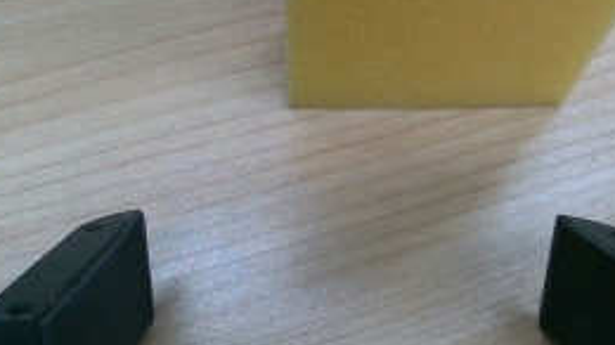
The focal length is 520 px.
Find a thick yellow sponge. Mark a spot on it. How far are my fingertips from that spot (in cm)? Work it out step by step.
Where the fingertips would meet: at (342, 247), depth ≈ 11.4 cm
Thick yellow sponge: at (445, 17), depth ≈ 10.6 cm
Forward = object depth - fingertip depth = 10.6 - 11.4 = -0.8 cm
Right of the fingertips ≈ 2.1 cm
Down from the fingertips ≈ -4.8 cm
Total distance = sqrt(forward^2 + right^2 + down^2) = sqrt((-0.8)^2 + 2.1^2 + (-4.8)^2) = 5.3 cm
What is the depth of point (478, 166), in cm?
12.2
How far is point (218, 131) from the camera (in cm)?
12.5
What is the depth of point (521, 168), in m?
0.12
